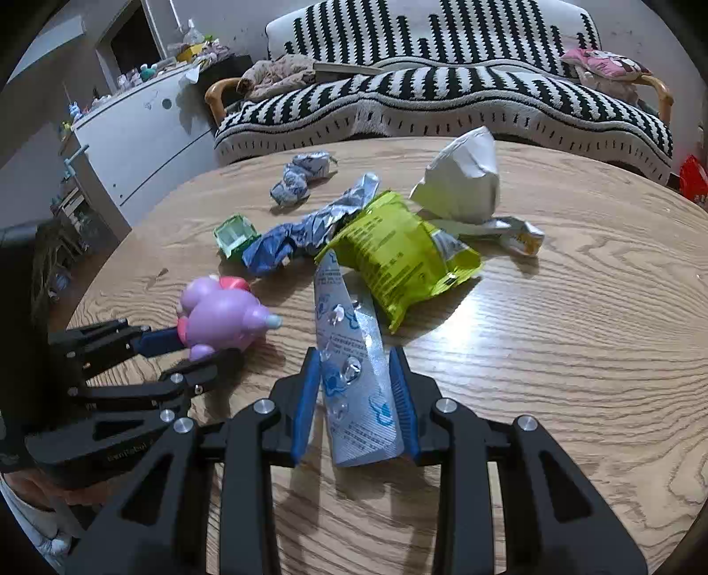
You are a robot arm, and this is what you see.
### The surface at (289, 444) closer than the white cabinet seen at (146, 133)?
Yep.

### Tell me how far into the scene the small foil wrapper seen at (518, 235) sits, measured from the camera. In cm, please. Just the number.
16.2

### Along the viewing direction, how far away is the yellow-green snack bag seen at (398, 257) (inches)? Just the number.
5.6

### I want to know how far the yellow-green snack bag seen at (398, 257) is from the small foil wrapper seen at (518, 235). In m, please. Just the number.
0.094

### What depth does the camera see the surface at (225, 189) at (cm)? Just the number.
37.8

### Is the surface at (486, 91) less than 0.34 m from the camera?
Nope.

